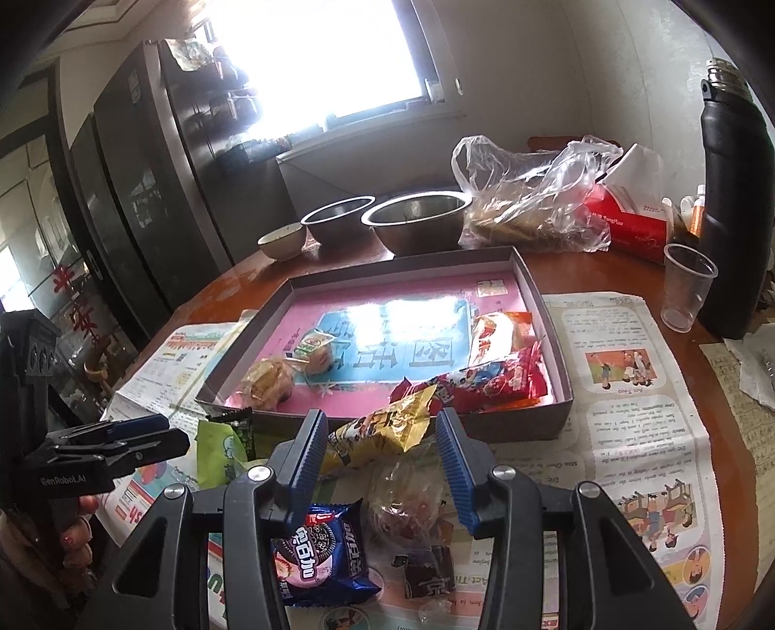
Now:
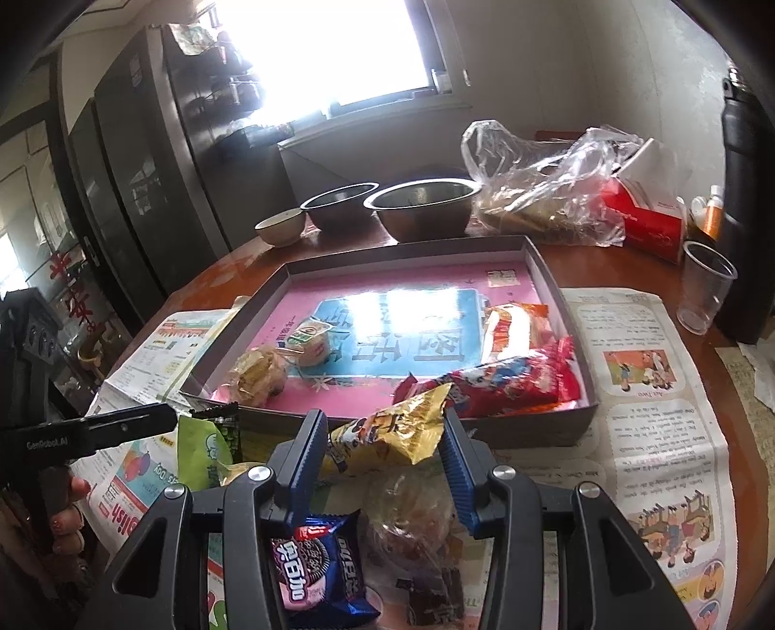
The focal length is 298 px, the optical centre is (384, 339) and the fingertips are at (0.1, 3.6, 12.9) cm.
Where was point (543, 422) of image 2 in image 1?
[523, 418]
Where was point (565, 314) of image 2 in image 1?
[546, 320]
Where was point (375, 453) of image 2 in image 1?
[374, 445]
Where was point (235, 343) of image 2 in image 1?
[244, 354]
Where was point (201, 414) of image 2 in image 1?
[218, 418]
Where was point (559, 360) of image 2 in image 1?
[530, 362]
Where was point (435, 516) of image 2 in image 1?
[426, 499]
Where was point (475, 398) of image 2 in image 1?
[459, 397]
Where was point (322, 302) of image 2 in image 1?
[325, 315]
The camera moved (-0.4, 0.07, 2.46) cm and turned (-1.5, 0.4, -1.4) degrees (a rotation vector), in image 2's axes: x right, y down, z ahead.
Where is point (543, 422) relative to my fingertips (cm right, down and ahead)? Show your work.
Match in image 1: (523, 418)
Lens distortion: too large to triangulate
Depth by eye ≈ 13.4 cm
Right of the camera ≈ 8.2 cm
Down from the camera ≈ 4.3 cm
Offset = (right, down, depth) - fingertips = (8.2, 4.3, 13.4) - (0.1, 3.6, 12.9) = (8.1, 0.7, 0.5) cm
If I closed now, would that point be between the fingertips? no
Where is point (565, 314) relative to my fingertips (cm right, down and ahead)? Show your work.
Match in image 1: (546, 320)
Lens distortion: too large to triangulate
Depth by eye ≈ 18.7 cm
Right of the camera ≈ 13.1 cm
Down from the camera ≈ -1.8 cm
Offset = (right, down, depth) - fingertips = (13.1, -1.8, 18.7) - (0.1, 3.6, 12.9) = (13.0, -5.4, 5.8) cm
If I closed now, would that point be between the fingertips? no
